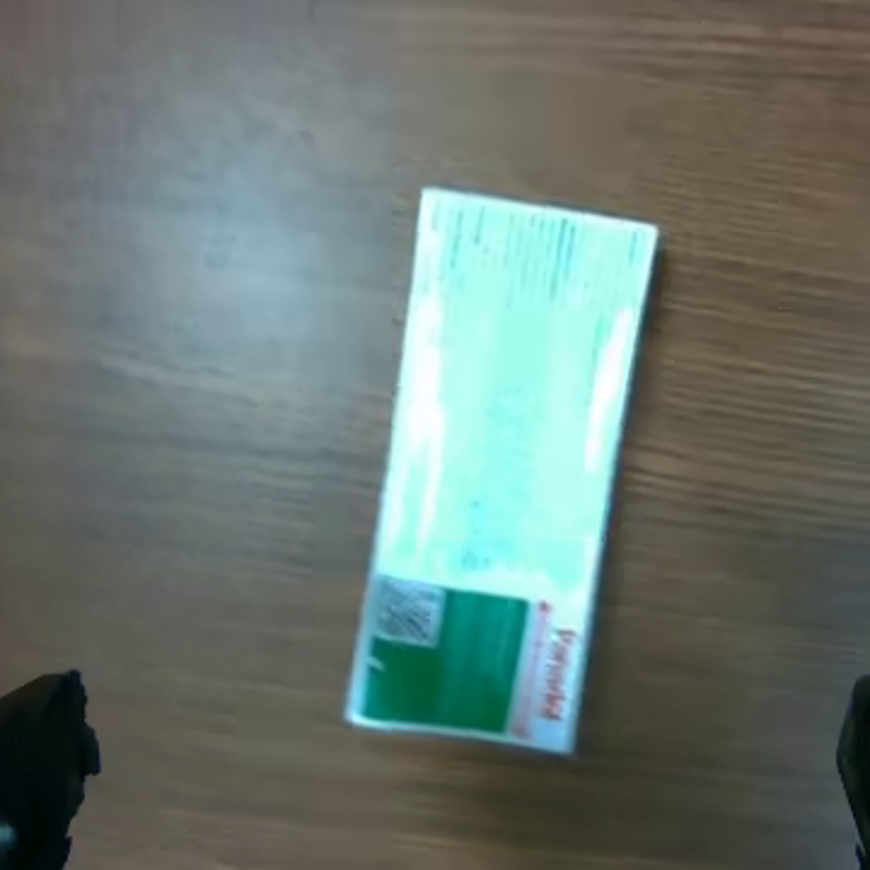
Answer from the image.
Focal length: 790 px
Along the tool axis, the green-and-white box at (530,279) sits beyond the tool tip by 10 cm.
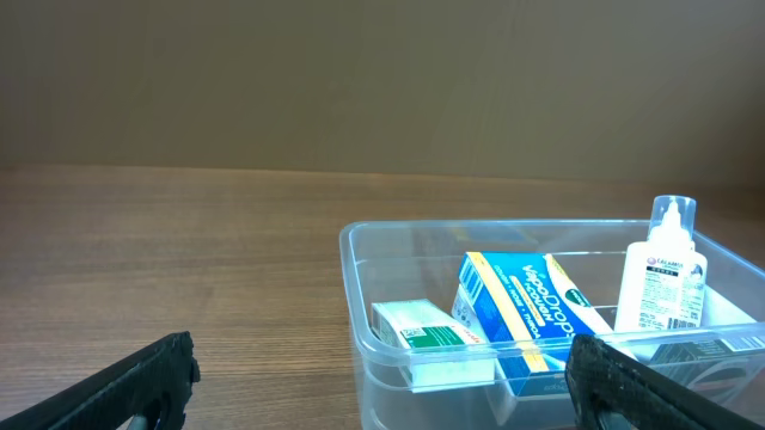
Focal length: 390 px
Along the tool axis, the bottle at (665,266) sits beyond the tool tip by 19 cm.
